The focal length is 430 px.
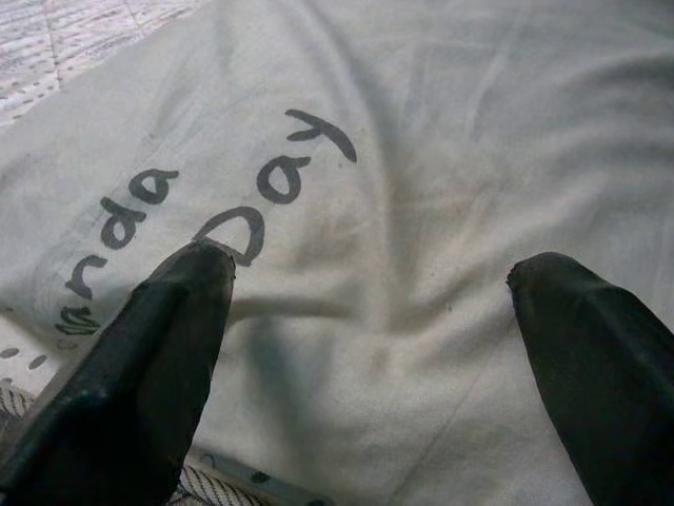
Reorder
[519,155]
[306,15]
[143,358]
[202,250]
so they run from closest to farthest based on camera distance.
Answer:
[143,358] → [202,250] → [519,155] → [306,15]

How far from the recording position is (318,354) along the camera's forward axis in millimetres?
116

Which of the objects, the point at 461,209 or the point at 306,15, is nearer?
the point at 461,209

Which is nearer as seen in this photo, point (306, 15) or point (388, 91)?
point (388, 91)

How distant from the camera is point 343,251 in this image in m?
0.125

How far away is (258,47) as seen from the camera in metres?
0.171

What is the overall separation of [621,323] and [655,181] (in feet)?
0.297

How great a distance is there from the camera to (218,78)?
0.541 ft

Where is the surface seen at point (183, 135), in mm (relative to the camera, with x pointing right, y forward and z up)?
(-56, 154, 41)

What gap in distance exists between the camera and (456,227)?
0.124m

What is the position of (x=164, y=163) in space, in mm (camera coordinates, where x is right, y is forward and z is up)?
(-61, 150, 30)

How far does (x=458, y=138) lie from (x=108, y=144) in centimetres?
13.0

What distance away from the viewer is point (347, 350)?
4.52 inches

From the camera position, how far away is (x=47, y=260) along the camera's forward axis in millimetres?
153

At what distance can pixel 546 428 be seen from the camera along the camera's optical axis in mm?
96

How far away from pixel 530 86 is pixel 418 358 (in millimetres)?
109

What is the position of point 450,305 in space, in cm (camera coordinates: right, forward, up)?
(3.0, 11.5, -1.4)

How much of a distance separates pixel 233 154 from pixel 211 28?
8.2 centimetres

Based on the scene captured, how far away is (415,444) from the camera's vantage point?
0.102 m

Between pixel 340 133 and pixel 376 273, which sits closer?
pixel 376 273

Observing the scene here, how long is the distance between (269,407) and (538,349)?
0.071 meters

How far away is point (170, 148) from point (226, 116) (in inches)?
0.91

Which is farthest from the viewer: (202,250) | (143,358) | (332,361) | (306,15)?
(306,15)
